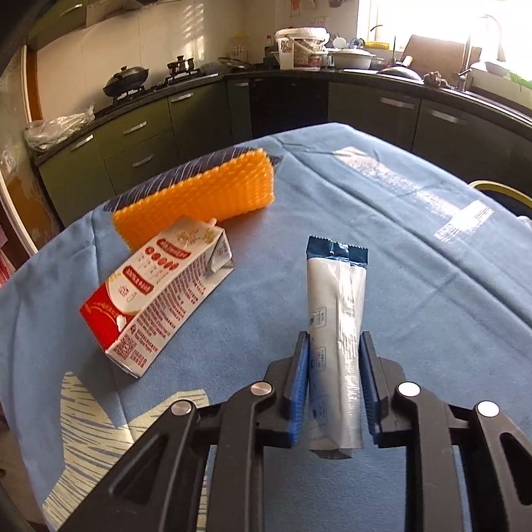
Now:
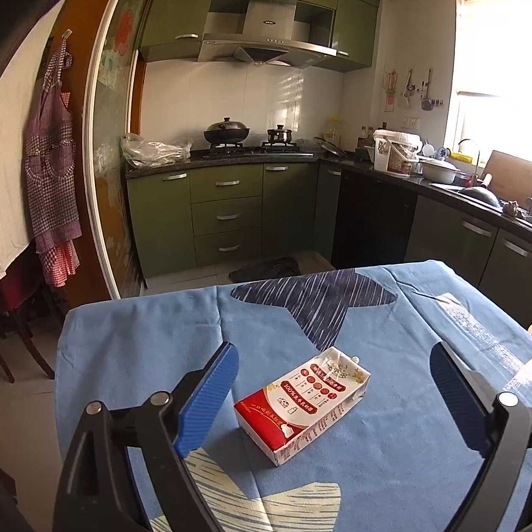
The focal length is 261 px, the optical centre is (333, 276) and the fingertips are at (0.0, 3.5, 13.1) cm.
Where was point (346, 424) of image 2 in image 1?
[211, 306]
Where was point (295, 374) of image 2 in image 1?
[138, 255]
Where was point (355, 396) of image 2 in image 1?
[211, 263]
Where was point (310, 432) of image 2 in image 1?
[161, 321]
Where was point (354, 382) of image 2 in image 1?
[202, 245]
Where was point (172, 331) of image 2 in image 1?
[57, 272]
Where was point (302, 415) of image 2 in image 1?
[139, 298]
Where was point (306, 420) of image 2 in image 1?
[142, 303]
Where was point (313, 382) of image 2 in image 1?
[157, 259]
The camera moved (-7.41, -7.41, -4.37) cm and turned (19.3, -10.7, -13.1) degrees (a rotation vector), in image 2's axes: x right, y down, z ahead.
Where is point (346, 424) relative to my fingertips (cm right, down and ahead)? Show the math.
Same point in image 1: (211, 306)
Lens distortion: too large to triangulate
Depth ≈ 21.0 cm
Right of the camera ≈ 1.2 cm
Down from the camera ≈ 13.4 cm
Offset = (right, down, depth) - fingertips = (1.2, 13.4, 21.0) - (0.0, 3.5, 13.1) = (1.2, 9.9, 7.9) cm
Between the fingers? no
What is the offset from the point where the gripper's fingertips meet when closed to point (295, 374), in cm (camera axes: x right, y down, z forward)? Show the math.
Same point in image 1: (138, 255)
Lens distortion: too large to triangulate
Depth ≈ 21.5 cm
Right of the camera ≈ -3.3 cm
Down from the camera ≈ 8.6 cm
Offset = (right, down, depth) - fingertips = (-3.3, 8.6, 21.5) - (0.0, 3.5, 13.1) = (-3.3, 5.1, 8.4) cm
Between the fingers? no
